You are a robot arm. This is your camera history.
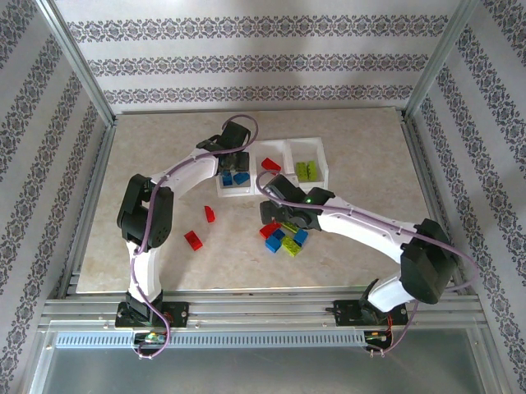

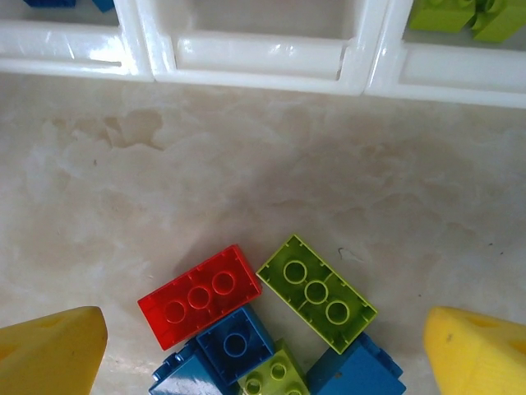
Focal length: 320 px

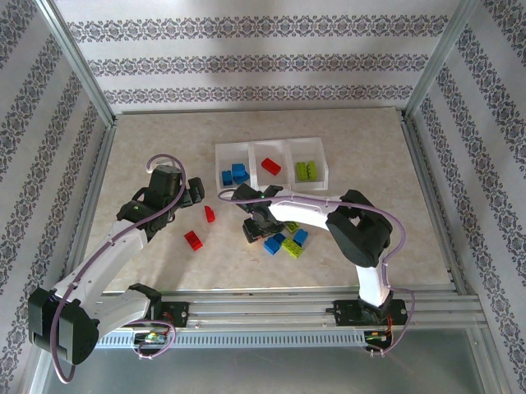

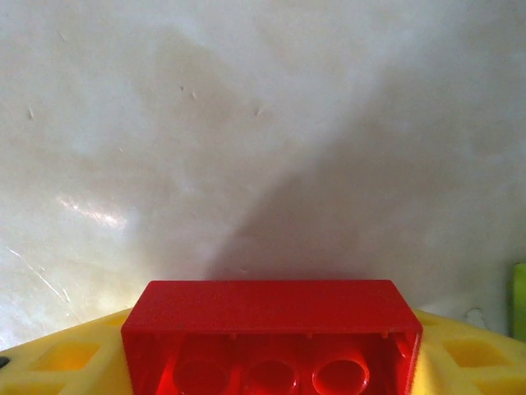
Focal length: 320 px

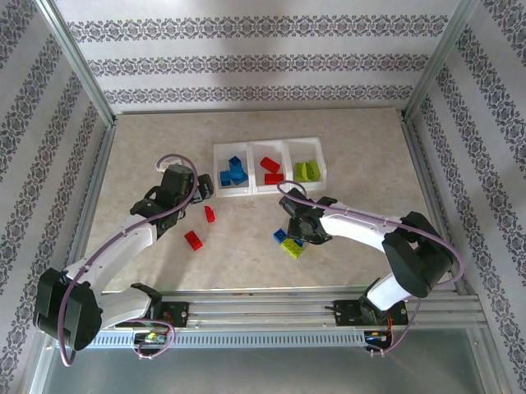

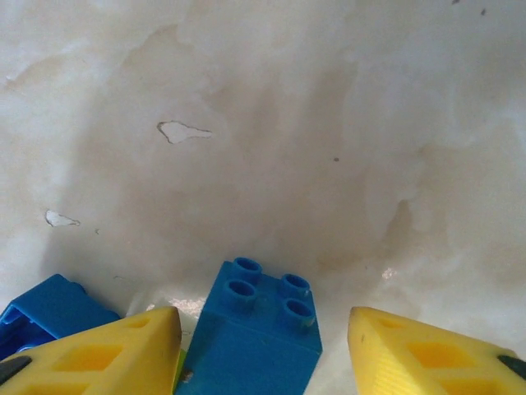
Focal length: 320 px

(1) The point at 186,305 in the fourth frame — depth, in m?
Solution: about 0.077 m
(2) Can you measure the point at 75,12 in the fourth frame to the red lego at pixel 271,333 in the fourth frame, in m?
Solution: about 0.087 m
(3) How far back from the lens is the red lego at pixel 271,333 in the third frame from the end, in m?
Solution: about 0.075 m
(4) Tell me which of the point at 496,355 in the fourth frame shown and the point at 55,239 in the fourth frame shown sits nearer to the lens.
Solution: the point at 496,355 in the fourth frame shown
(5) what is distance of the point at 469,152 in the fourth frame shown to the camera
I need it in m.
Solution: about 0.083 m
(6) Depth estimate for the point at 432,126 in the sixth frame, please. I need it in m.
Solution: about 0.097 m
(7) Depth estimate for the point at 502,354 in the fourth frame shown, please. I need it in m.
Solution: about 0.064 m
